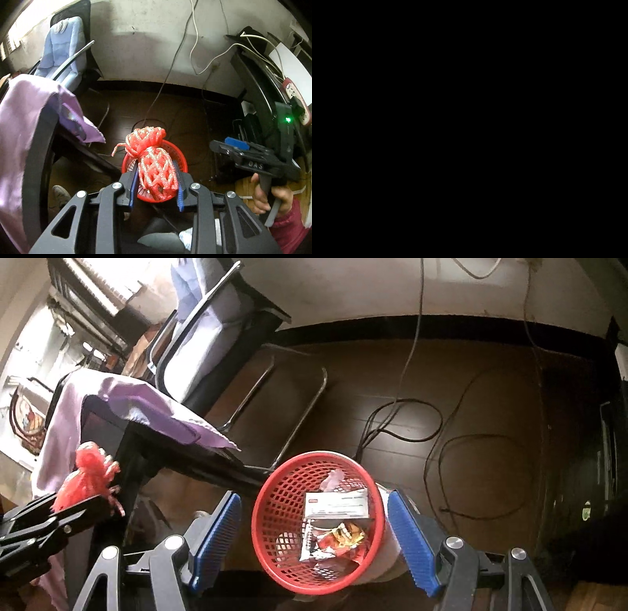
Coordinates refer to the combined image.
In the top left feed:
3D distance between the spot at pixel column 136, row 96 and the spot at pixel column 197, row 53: 0.617 meters
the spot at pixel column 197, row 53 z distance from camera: 0.663 meters
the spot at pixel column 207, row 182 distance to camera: 0.732 meters
